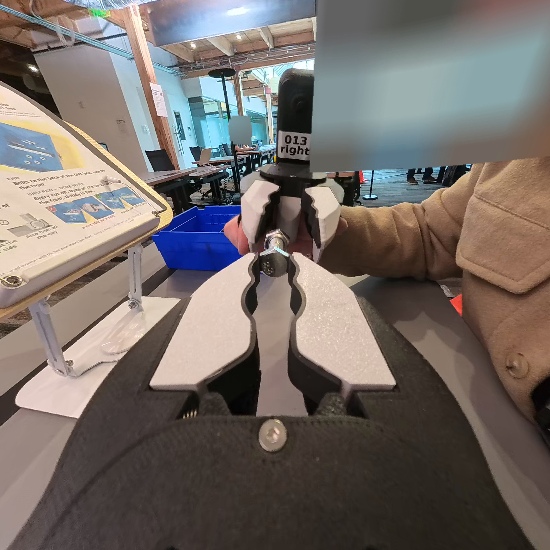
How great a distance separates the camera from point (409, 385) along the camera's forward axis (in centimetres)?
6.2

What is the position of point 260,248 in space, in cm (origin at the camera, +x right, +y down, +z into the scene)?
(-1.3, -2.5, 21.4)

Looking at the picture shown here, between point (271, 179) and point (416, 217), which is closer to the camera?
point (271, 179)

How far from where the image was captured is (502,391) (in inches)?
10.05

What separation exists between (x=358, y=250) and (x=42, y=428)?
462mm

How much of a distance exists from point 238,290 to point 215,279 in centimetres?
1.4

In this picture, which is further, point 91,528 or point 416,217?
point 416,217

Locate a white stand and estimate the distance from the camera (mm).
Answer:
(135, 278), 391 mm

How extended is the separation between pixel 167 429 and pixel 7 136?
1.415ft

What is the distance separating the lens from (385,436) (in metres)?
0.049

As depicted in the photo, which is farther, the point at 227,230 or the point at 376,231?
the point at 376,231

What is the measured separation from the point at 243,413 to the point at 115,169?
1.349 feet

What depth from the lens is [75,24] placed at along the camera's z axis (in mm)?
4674

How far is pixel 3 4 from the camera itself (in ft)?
11.031

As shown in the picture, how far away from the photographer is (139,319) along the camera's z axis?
0.399m

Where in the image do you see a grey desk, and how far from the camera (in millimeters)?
[402, 300], 400 millimeters

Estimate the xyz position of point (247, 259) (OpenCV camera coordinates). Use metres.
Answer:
(-0.014, -0.008, 0.117)

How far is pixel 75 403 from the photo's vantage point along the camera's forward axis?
0.922ft

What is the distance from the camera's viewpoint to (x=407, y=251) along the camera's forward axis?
1.244 feet
